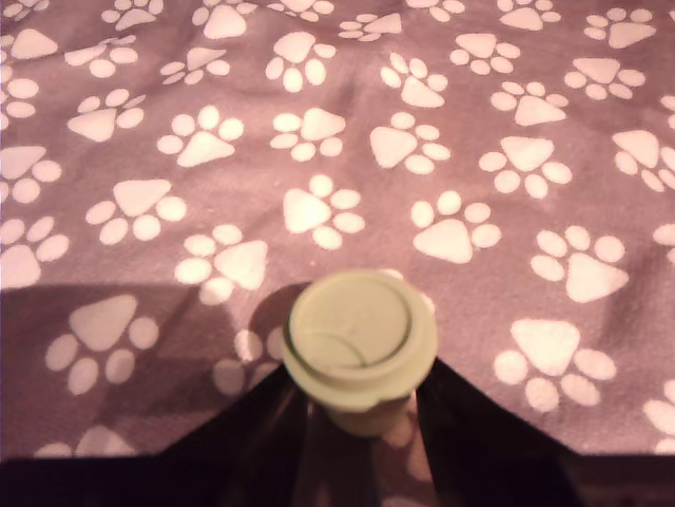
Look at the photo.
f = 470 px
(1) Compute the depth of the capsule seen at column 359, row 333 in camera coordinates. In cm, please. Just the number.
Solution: 9.8
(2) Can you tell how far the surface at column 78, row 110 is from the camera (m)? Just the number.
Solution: 0.206
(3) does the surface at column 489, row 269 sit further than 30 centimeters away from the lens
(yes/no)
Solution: no
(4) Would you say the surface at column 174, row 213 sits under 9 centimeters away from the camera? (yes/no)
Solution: no
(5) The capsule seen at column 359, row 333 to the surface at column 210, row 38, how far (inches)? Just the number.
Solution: 7.5
